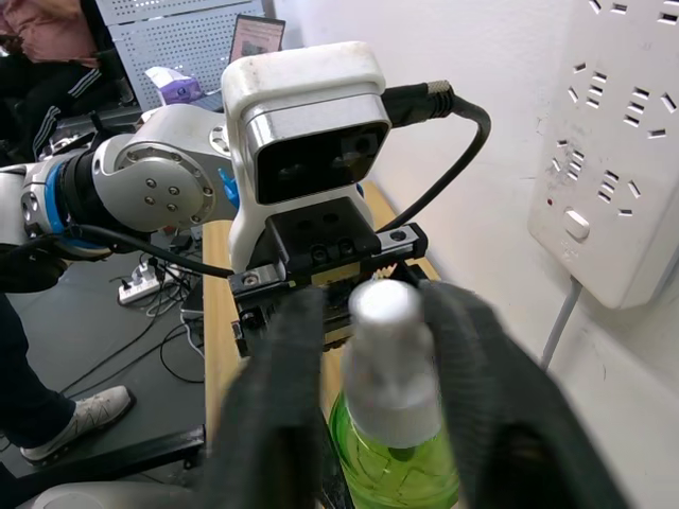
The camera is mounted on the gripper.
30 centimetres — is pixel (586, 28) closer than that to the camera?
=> yes
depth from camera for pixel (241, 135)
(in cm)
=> 12 centimetres.
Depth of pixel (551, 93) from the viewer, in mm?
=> I'd say 267 millimetres.
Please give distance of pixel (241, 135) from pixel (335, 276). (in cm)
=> Roughly 6 centimetres in a straight line.
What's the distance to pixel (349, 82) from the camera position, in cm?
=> Close to 12 centimetres.
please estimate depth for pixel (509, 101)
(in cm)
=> I'd estimate 31 centimetres.
